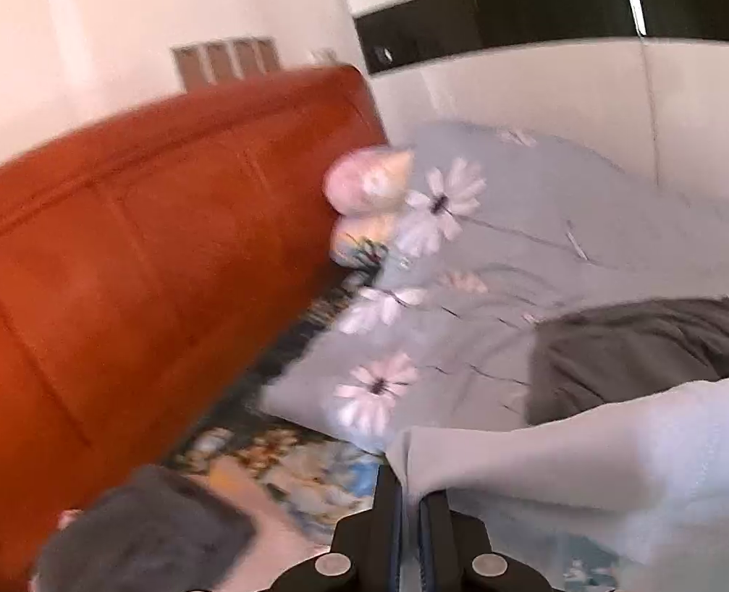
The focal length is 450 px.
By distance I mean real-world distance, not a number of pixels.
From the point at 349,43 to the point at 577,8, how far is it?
877mm

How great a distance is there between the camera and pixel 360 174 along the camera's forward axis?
1.176 metres

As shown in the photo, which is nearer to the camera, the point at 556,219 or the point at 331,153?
the point at 556,219

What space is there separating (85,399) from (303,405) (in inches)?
16.16

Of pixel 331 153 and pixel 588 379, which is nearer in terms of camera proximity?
pixel 588 379

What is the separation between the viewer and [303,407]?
2.378 feet

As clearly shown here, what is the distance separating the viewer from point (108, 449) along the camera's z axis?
0.692 meters

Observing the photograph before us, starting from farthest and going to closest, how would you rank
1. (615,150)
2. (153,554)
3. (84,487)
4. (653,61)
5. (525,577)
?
(615,150) > (653,61) > (84,487) > (153,554) > (525,577)

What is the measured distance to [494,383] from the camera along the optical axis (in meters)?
0.599

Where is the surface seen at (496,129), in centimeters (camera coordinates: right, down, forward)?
(32.0, -42.1, 100.7)

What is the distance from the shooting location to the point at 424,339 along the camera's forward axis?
2.373 feet

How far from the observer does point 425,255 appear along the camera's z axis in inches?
37.76

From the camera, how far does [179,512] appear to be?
1.148 feet

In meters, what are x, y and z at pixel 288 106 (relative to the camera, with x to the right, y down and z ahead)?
(-0.206, -0.507, 1.086)

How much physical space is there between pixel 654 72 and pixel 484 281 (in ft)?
3.755

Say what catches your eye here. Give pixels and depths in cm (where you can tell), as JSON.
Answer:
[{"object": "orange wooden headboard", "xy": [56, 320], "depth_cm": 62.8}, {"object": "folded grey garment", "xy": [142, 559], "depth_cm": 30.1}, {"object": "pale blue T-shirt", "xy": [707, 487]}]

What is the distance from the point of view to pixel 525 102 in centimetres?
149.2

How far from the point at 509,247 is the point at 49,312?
0.882m
